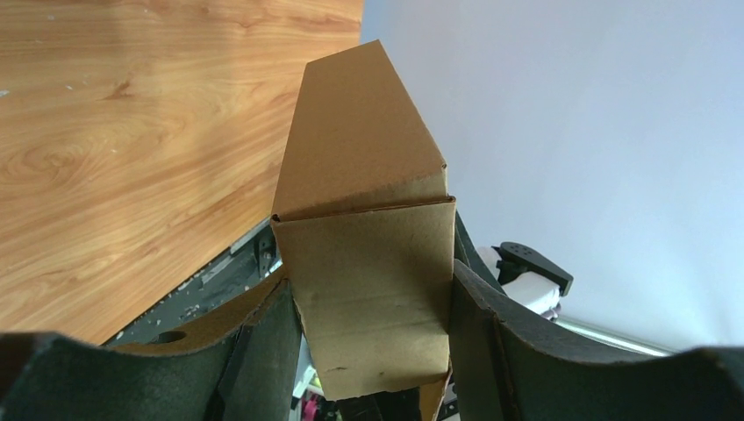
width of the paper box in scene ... 49mm.
